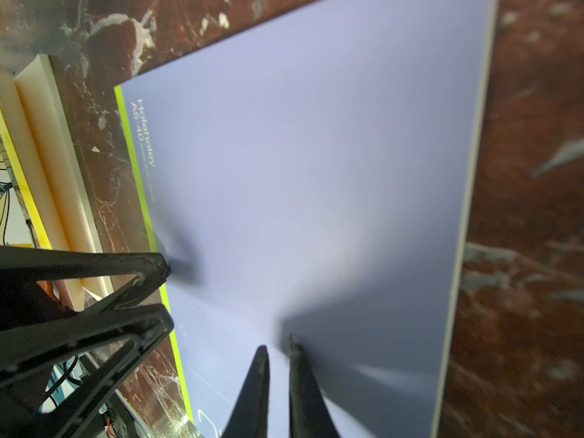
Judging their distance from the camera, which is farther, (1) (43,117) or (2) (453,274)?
(1) (43,117)

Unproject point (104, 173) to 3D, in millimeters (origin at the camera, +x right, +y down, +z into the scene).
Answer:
(-132, -30, 170)

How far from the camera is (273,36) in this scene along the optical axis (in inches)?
2.81

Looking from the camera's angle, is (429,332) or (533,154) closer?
(533,154)

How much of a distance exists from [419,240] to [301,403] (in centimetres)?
5.0

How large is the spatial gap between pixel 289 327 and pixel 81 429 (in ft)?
0.30

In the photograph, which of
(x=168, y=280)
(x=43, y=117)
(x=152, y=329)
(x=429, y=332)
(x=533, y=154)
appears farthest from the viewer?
(x=43, y=117)

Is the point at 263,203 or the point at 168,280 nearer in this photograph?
the point at 263,203

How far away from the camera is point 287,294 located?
95 millimetres

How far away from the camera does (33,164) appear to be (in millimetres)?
237

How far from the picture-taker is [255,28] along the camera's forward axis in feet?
0.24

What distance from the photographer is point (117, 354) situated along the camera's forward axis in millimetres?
103

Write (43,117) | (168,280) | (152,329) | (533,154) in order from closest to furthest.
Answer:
(533,154), (152,329), (168,280), (43,117)

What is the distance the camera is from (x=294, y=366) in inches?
3.26

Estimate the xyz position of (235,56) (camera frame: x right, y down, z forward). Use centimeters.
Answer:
(-1.9, -4.9, 8.0)

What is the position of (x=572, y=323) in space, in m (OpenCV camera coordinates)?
(0.055, 0.019, 0.054)

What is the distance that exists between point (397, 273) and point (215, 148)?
74mm

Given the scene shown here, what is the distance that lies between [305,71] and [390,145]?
0.098ft

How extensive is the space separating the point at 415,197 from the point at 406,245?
0.01m

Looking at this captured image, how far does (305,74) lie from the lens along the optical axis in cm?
6.9

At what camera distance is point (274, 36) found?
2.80 inches

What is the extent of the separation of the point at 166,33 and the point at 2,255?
0.12 metres

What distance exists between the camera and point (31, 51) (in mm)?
193
